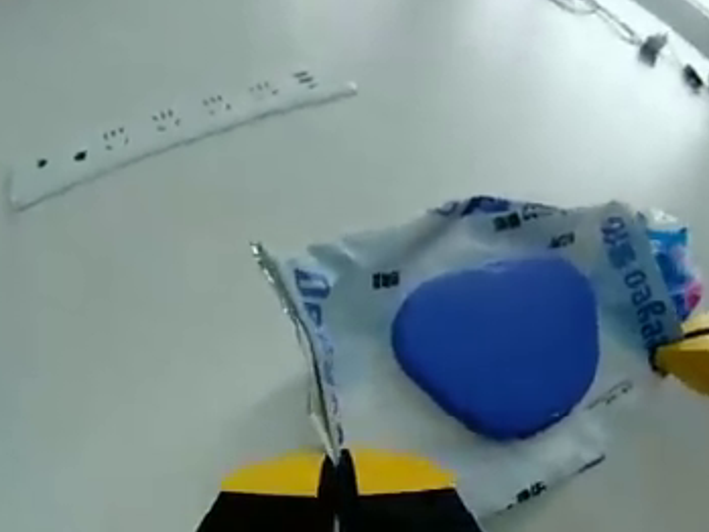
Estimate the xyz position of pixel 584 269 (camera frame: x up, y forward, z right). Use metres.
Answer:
(-0.001, 0.196, 0.116)

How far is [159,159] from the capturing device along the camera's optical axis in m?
0.274

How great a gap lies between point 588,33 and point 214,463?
0.870 metres

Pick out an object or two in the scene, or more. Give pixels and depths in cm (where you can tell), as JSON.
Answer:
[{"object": "clear packet", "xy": [360, 299]}, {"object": "white bench", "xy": [39, 354], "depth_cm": 18.5}, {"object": "white power strip", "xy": [179, 133], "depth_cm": 29.1}]

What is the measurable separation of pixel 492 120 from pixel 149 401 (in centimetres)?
35.7

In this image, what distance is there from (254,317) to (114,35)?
37.1 centimetres

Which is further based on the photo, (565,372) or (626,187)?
(626,187)

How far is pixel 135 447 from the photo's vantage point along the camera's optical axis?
173 mm

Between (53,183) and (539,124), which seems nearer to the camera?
(53,183)

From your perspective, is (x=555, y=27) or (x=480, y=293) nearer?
(x=480, y=293)

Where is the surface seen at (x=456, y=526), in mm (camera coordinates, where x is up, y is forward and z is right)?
(-51, 72, 21)

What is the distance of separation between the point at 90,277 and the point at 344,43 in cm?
33.5

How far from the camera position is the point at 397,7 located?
491 mm

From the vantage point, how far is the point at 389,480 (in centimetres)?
9.0

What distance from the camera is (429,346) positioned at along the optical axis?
144 mm

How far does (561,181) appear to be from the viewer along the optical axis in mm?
344

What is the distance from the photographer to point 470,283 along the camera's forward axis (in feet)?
0.525

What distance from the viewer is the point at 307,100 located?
335 mm
